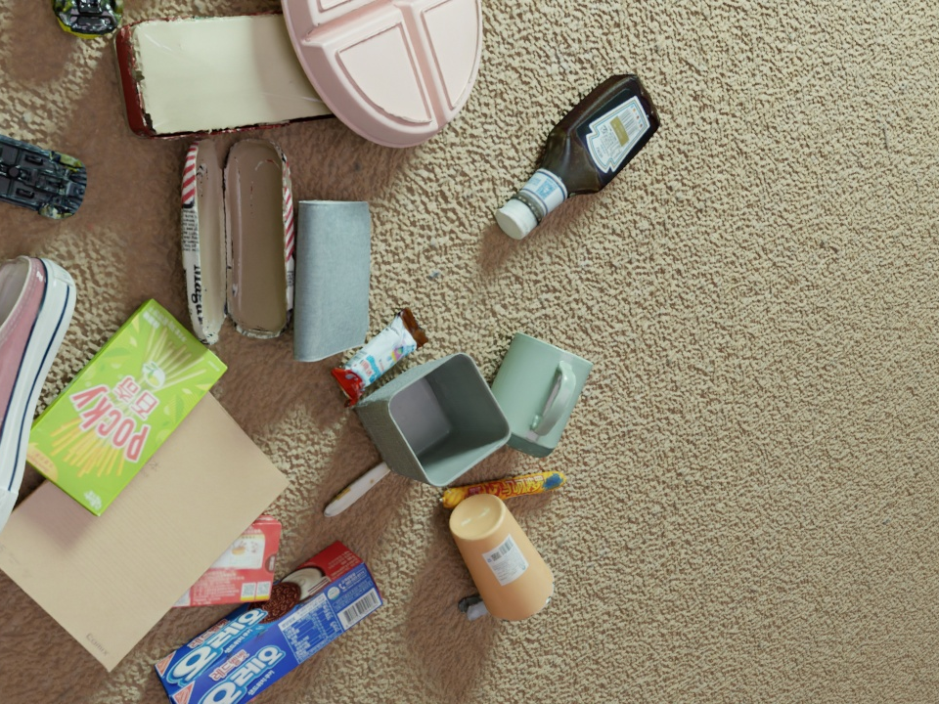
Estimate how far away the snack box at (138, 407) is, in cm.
70.6
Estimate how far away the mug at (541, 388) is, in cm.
87.2
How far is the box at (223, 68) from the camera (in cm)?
68.3
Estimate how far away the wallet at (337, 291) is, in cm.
76.3
